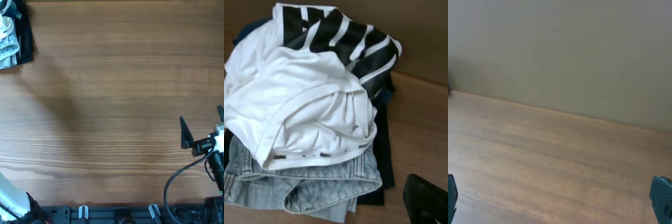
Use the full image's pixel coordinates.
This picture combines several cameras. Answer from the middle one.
fingertip distance (the white shirt at (302, 106))	13.6cm
